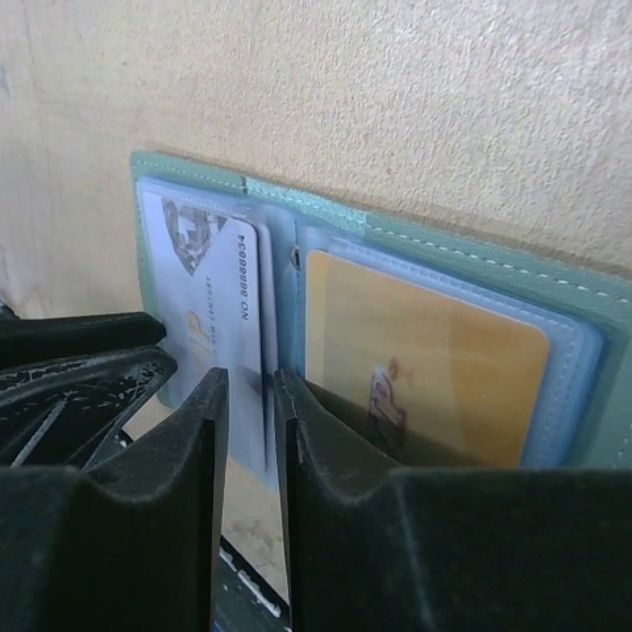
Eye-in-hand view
From the lens, the gold card @ (424, 350) is about 11 cm away.
I need to move sideways to line up with the gold card @ (424, 350), and the move is 4 cm to the right.
